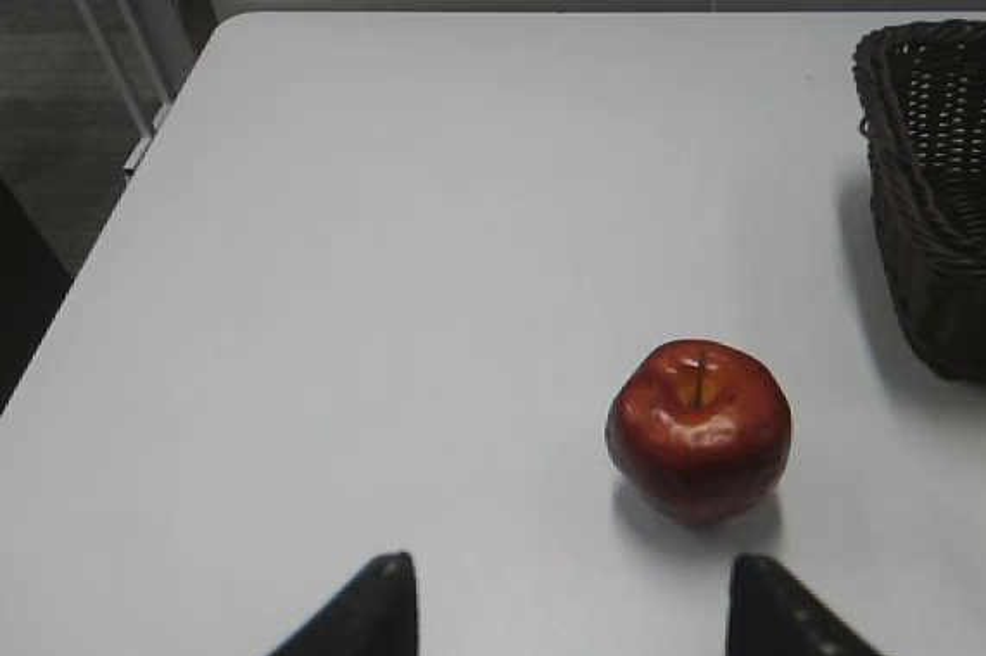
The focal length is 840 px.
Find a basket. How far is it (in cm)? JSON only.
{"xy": [976, 104], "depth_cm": 48.3}
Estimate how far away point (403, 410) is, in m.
0.429
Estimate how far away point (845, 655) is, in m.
0.090
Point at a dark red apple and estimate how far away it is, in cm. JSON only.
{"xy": [700, 418], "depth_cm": 33.5}
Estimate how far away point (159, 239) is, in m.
0.509
